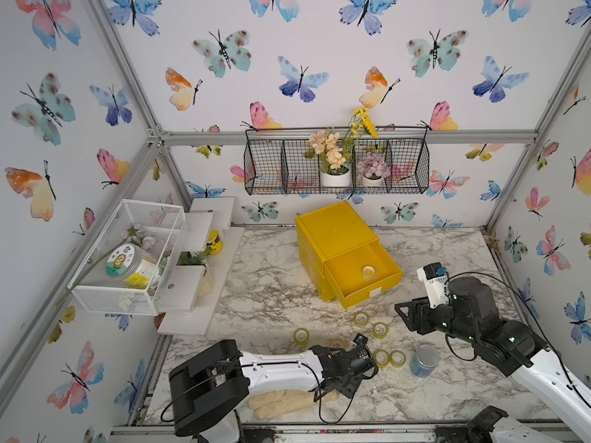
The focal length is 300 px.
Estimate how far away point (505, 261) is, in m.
1.185
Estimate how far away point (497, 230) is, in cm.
123.7
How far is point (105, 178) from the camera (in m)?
0.784
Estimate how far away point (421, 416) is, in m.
0.801
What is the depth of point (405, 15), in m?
0.738
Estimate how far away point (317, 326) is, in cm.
96.4
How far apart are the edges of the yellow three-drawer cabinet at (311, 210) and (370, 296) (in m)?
0.345
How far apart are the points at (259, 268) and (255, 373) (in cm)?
67.1
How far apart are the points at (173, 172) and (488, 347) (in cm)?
105.4
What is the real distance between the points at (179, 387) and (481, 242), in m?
1.123
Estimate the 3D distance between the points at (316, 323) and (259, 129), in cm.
64.0
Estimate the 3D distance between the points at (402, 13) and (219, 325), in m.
0.992
